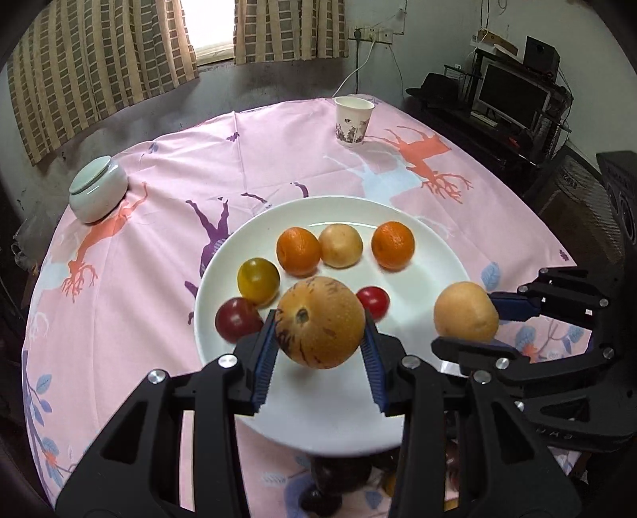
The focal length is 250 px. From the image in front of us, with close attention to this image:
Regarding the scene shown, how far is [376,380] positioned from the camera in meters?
0.079

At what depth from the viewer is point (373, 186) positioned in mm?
342

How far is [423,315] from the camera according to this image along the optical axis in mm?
214

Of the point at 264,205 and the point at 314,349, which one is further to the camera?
the point at 264,205

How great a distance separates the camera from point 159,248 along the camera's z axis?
0.263m

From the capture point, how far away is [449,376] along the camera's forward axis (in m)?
0.072

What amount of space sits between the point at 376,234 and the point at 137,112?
1.106 meters

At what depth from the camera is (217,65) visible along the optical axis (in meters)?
0.716

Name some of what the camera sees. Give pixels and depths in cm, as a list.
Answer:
- round tan speckled fruit (321, 322): 9.4 cm
- white plate (434, 259): 24.0 cm

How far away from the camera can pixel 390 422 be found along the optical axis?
14.7 centimetres

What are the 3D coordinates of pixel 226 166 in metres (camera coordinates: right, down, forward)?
(-0.158, -0.149, 0.384)

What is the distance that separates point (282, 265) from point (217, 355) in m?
0.102

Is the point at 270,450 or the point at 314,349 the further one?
the point at 270,450

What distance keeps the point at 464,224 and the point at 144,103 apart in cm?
116.9

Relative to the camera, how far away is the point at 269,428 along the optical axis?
134 mm

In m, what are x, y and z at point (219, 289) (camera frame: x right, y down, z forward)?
(-0.090, 0.034, 0.211)

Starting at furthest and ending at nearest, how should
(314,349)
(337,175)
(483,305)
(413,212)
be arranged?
1. (337,175)
2. (413,212)
3. (483,305)
4. (314,349)

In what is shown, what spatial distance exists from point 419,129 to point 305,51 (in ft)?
1.908
